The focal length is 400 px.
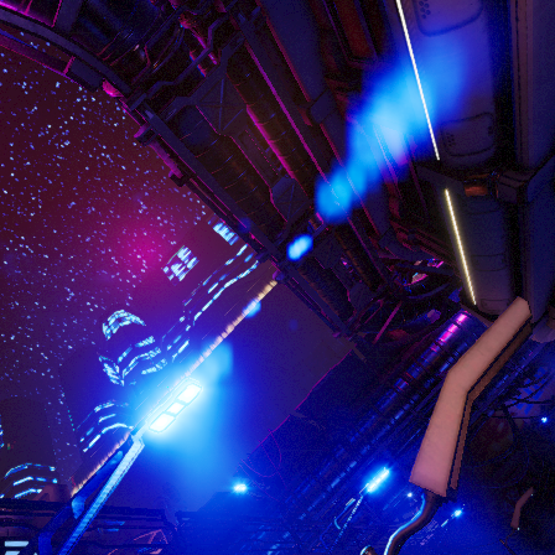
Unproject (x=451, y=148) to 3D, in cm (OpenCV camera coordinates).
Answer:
(240, -178, 552)

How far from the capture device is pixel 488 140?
5.28 m

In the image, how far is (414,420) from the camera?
2162 cm

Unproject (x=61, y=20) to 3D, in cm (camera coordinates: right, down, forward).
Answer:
(-289, -343, 530)

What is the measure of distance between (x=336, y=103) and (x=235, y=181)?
278 cm

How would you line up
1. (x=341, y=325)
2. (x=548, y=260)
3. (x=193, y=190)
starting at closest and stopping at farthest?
(x=548, y=260), (x=193, y=190), (x=341, y=325)

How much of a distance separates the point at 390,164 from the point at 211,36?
5.33 metres

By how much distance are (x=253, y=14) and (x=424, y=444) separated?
7.03 m

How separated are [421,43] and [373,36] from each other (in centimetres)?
299

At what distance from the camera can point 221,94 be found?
701cm

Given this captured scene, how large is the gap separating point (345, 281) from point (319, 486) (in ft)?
48.1

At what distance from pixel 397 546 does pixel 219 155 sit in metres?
7.30

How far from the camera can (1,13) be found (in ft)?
16.1

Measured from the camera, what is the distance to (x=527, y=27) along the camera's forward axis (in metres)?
3.81

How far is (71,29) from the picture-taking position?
17.7ft

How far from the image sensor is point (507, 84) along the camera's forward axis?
4617 millimetres

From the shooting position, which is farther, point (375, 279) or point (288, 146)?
point (375, 279)

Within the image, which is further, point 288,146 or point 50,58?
point 288,146

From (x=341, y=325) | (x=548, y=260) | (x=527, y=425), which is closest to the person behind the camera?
(x=548, y=260)

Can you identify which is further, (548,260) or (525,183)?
(548,260)

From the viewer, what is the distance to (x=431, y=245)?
11.2 meters

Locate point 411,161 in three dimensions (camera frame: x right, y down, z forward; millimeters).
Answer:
(3089, -2660, 9192)

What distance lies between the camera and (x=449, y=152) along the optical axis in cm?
563
